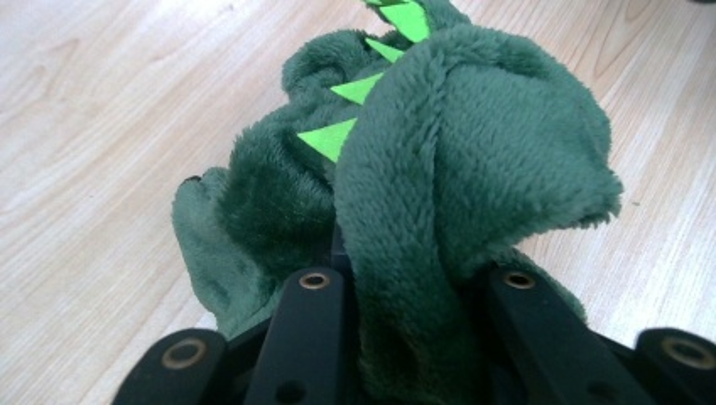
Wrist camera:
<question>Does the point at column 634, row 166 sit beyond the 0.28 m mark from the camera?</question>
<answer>No</answer>
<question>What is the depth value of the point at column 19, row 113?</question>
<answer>20.8 cm</answer>
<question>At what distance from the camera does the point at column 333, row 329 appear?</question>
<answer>6.1 cm</answer>
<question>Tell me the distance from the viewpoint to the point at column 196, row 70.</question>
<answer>21.7 cm</answer>
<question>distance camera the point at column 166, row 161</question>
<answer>20.0 cm</answer>
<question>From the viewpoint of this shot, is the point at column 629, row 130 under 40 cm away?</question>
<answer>Yes</answer>
